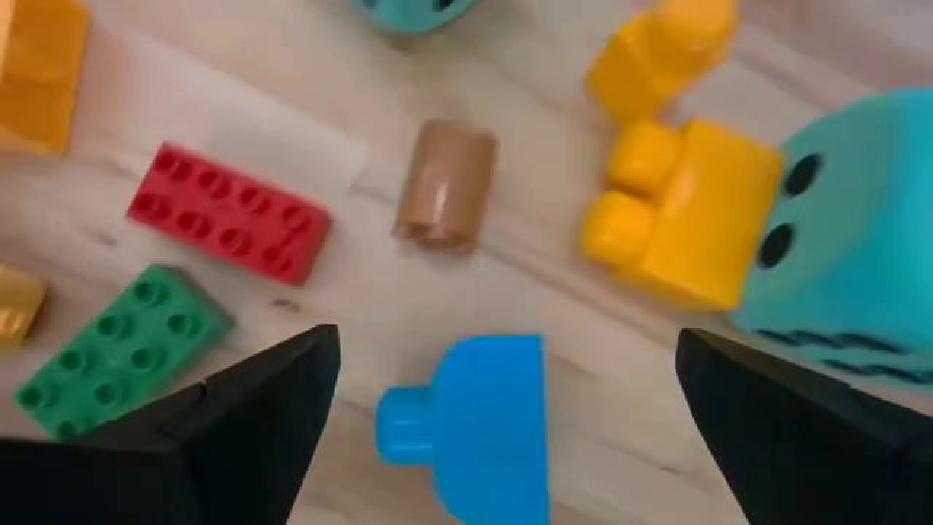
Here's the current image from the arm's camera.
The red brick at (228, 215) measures 3.1 cm across.
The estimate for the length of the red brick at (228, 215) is 6.7 cm.
